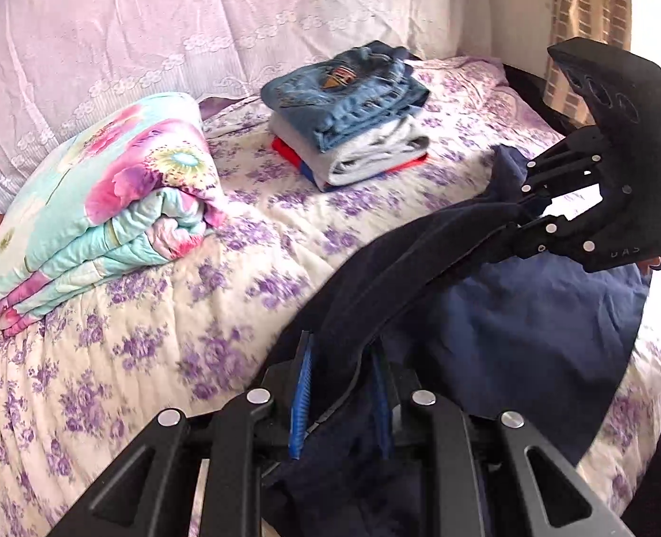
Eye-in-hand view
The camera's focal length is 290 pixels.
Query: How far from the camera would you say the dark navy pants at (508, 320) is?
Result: Roughly 24 cm.
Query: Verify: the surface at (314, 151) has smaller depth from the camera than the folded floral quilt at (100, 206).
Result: No
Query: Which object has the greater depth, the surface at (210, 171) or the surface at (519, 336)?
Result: the surface at (210, 171)
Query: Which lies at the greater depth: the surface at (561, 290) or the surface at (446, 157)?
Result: Farther: the surface at (446, 157)
